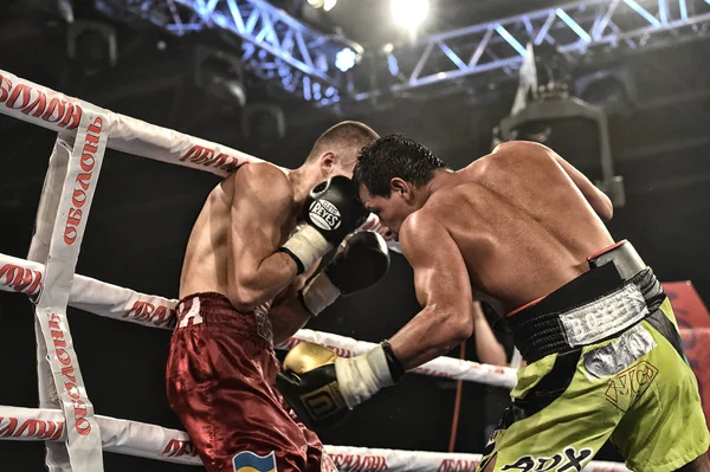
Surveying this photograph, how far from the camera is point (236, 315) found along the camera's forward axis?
186 cm

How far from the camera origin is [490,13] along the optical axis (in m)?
5.93

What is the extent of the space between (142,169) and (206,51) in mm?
1263

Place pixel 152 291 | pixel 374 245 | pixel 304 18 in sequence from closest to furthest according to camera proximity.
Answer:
pixel 374 245
pixel 152 291
pixel 304 18

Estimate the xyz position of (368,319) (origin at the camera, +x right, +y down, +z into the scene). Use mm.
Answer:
(66, 411, 4043)

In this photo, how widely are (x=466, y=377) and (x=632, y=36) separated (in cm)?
369

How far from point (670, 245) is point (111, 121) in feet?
19.8

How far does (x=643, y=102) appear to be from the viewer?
621cm

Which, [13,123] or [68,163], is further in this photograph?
[13,123]

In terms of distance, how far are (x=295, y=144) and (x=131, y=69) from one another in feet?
4.38

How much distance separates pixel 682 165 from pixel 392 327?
3927mm

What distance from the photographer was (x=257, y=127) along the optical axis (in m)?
5.96

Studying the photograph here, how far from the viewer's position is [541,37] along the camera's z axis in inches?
221

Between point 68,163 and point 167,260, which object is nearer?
point 68,163

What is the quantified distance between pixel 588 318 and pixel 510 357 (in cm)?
230

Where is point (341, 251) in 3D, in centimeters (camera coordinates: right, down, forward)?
(-4, 4, 219)

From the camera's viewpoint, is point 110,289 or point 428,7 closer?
point 110,289

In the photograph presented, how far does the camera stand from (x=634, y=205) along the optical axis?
6.80 metres

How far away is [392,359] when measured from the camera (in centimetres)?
165

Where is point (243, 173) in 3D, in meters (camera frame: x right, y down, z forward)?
(-0.27, -0.15, 1.97)

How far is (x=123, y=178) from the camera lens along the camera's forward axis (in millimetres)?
6055

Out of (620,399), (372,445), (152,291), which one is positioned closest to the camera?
(620,399)

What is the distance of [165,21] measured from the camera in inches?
200
